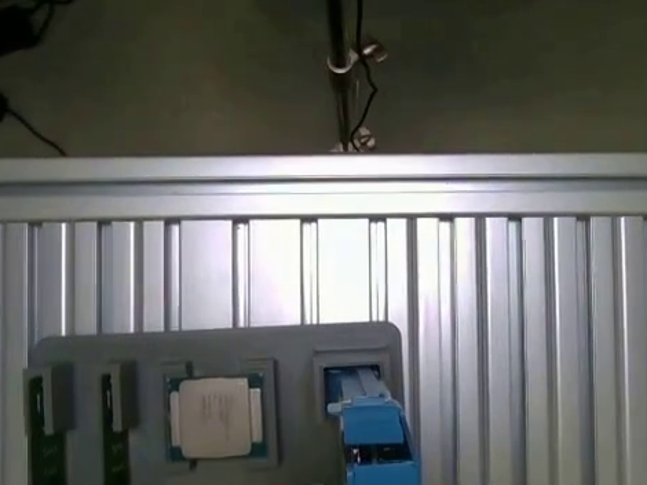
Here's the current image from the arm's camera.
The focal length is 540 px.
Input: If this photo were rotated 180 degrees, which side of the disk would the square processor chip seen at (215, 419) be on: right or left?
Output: right
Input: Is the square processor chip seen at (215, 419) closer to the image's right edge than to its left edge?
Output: no
